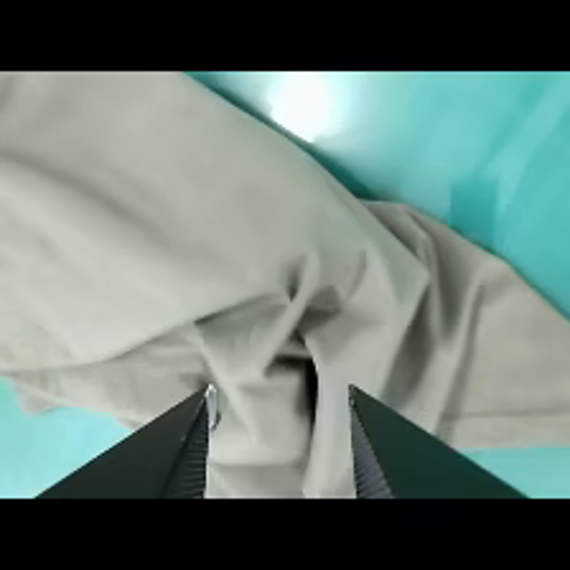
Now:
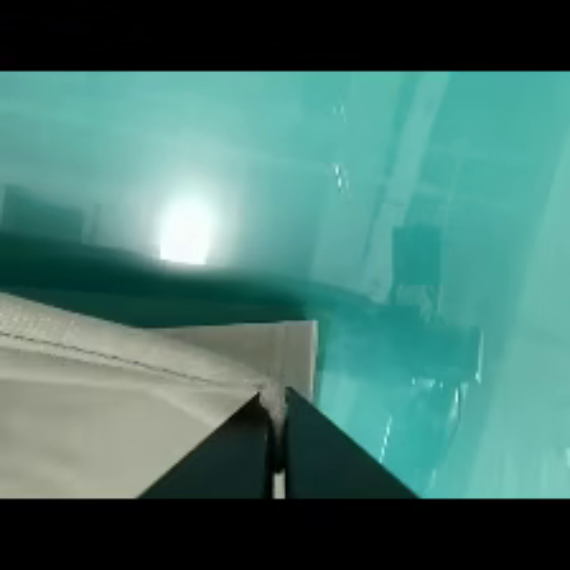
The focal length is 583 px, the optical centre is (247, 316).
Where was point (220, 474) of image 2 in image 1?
on the gripper
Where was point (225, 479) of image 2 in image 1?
on the gripper
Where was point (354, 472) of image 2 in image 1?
on the gripper
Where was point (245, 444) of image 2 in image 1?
on the gripper
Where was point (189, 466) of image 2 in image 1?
on the gripper
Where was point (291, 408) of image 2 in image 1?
on the gripper
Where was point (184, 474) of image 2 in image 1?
on the gripper
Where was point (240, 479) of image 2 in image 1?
on the gripper
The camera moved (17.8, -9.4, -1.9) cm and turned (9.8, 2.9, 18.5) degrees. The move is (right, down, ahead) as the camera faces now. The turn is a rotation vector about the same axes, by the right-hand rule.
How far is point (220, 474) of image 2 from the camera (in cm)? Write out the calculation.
In image 1: it moves with the camera, so can't triangulate
Depth ≈ 11.2 cm
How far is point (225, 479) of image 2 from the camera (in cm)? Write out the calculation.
In image 1: it moves with the camera, so can't triangulate
Depth ≈ 11.0 cm
